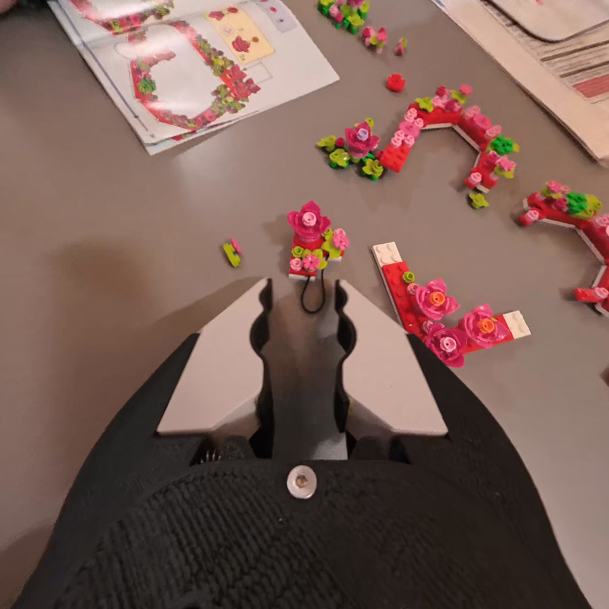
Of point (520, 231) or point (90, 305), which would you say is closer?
point (90, 305)

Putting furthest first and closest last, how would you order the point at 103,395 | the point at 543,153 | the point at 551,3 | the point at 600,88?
1. the point at 551,3
2. the point at 600,88
3. the point at 543,153
4. the point at 103,395

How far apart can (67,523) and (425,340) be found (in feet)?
0.464

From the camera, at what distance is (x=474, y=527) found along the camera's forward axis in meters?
0.044

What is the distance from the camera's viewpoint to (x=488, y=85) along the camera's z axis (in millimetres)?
239

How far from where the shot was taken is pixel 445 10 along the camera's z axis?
268 millimetres

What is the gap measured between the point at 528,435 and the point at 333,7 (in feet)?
1.240

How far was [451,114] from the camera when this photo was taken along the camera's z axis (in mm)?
204

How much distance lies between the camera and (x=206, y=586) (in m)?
0.038

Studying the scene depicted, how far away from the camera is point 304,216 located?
0.139 meters

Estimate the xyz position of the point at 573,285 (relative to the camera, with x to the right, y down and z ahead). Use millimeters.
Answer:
(190, -14, 180)

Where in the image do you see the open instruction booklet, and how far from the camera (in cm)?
(197, 66), 20.3 cm

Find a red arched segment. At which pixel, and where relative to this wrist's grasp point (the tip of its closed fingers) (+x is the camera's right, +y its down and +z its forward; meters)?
(443, 117), offset (0.111, -0.135, 0.050)

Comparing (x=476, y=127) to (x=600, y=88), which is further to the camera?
(x=600, y=88)

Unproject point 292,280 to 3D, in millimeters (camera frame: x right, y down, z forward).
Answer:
(-8, -15, 161)

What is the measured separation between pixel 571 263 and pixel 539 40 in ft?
0.873

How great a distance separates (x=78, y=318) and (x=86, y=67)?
0.202 metres

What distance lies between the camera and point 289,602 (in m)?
0.037

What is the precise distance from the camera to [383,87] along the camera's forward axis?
0.224 m
